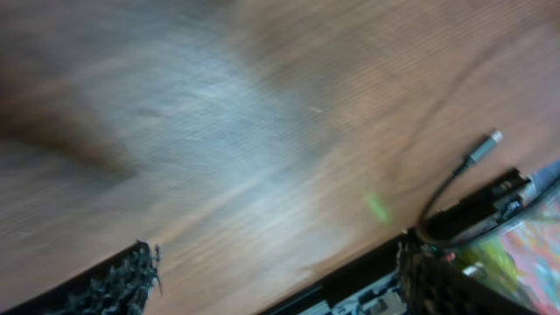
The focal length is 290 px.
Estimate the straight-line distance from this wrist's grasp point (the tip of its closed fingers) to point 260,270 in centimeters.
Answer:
12.6

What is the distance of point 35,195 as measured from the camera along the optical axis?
9.0cm

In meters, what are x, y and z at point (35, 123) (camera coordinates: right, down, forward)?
(-0.066, -0.009, 0.075)

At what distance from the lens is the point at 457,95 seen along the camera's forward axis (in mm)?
153

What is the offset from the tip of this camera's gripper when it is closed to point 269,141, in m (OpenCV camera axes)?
(-0.004, -0.041, 0.022)

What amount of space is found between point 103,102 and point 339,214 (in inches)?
6.33

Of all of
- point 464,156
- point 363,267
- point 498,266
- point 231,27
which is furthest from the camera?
point 498,266

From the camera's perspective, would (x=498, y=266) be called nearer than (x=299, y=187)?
No

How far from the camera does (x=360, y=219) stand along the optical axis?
22.1 cm

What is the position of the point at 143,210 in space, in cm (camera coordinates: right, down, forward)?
(-5.6, 2.1, 11.6)

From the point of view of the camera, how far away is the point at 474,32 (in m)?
0.12

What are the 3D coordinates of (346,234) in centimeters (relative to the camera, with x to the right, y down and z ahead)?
(5.4, 6.3, 23.4)

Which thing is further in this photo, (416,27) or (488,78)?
(488,78)

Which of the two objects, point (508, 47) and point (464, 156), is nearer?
point (508, 47)

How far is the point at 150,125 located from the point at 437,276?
3.73 inches

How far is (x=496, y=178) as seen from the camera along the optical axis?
0.30 meters

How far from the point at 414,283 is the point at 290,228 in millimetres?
100

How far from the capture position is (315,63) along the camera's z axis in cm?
9.9

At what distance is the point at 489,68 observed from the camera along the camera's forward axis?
0.15 meters

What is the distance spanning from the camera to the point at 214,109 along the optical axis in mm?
96

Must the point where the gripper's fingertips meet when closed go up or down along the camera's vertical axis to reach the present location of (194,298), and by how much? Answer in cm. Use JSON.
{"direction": "down", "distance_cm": 6.5}

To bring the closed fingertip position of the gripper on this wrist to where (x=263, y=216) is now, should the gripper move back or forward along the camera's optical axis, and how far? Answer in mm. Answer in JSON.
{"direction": "forward", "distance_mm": 63}

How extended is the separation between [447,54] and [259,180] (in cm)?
10.2

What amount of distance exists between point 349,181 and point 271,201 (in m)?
0.05

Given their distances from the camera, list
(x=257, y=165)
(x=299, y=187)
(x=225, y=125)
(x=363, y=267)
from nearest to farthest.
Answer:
(x=225, y=125), (x=257, y=165), (x=299, y=187), (x=363, y=267)

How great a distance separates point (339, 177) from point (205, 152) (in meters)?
0.08

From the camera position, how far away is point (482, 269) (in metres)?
1.25
